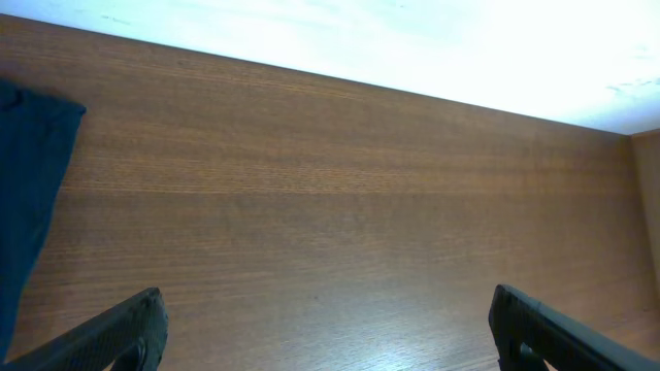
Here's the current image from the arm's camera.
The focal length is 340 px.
Is the camera closer to the surface at (629, 266) than to the surface at (114, 231)? (yes/no) -> no
So how far away from us is the surface at (363, 171) in this picture? Use metres. Tell me briefly. -> That's 0.429 m.
Report the depth value at the surface at (390, 134). Use metres. Tell me briefly. -> Roughly 0.460 m from the viewpoint.
Quick one: depth of the surface at (323, 232)? Use metres. Tell me briefly. -> Around 0.389 m.
What's the z-distance of the surface at (261, 217) from the camera? Use metres. Tell me briefly. -> It's 0.357 m away.
